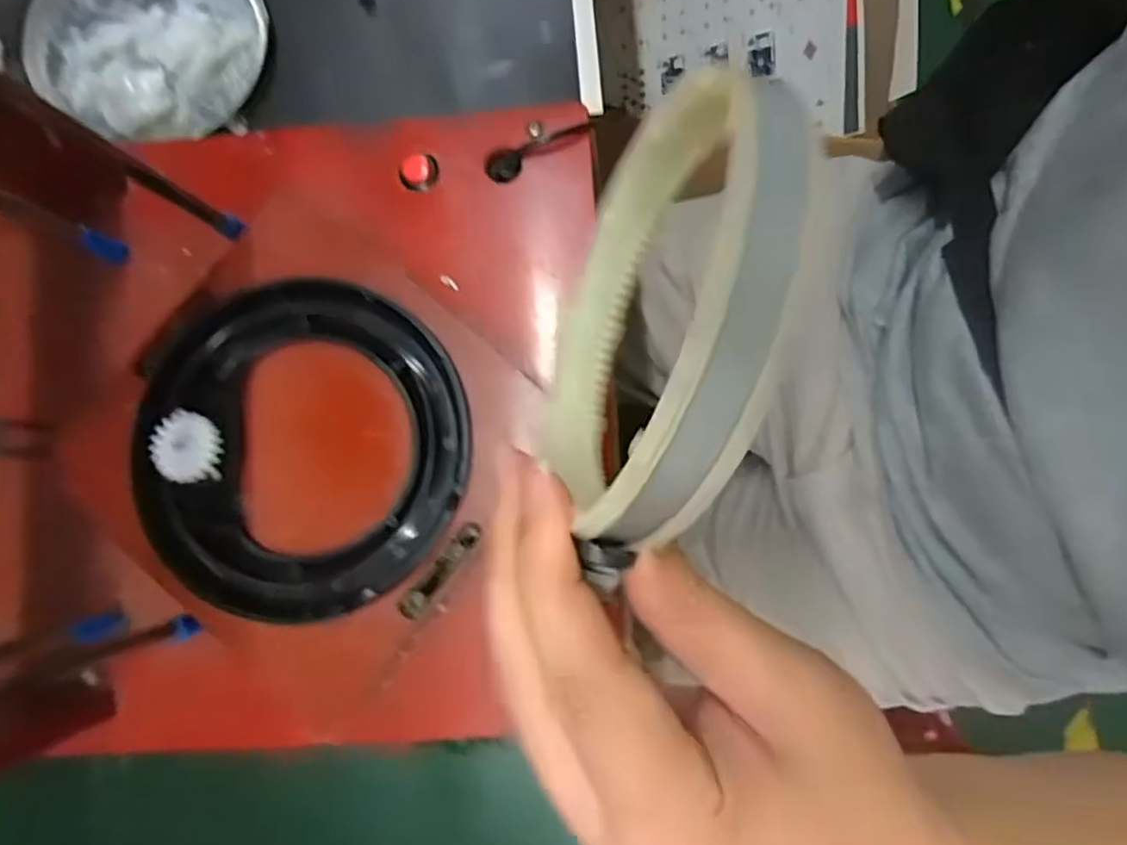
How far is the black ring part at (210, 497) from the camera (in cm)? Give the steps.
Endpoints: (300, 278), (300, 625)
Physical span ≈ 13.8 cm
Span in pixels = 625 - 278 = 347 px
Focal length ≈ 670 px
Distance from the camera = focal length · physical span / span in pixels = 670 · 13.8 / 347 = 26.6 cm
